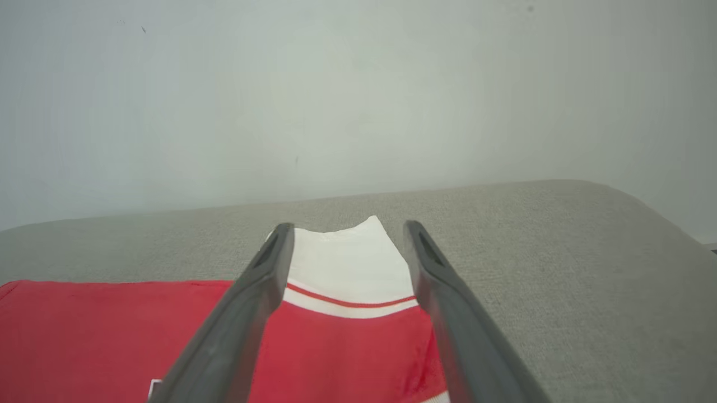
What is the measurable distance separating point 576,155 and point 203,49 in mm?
639

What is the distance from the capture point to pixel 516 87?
1.372 feet

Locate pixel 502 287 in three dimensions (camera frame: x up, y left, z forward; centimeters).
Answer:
(-5.3, -11.5, 21.9)

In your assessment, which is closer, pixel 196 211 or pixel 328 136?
pixel 196 211

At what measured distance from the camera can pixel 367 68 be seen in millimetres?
415

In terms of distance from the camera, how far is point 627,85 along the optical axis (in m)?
0.403

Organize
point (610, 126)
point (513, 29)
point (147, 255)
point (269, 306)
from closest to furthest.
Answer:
point (269, 306) → point (147, 255) → point (513, 29) → point (610, 126)

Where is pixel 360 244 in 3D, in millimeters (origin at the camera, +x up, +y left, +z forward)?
(-23, -1, 276)

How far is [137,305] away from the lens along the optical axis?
236 mm

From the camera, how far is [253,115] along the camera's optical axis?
0.461 m

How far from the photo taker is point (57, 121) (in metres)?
0.477

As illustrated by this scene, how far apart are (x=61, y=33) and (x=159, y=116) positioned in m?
0.187

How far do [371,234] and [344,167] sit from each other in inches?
9.76

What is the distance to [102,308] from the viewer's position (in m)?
0.237

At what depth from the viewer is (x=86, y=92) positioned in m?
0.449

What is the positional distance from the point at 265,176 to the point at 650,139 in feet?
2.239

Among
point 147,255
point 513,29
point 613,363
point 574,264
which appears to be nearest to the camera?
point 613,363

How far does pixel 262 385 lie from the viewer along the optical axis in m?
0.173

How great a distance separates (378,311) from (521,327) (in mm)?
101

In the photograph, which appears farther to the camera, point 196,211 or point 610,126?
point 610,126

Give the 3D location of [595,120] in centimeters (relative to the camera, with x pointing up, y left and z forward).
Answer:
(16.7, -38.6, 43.5)

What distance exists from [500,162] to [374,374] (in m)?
0.445
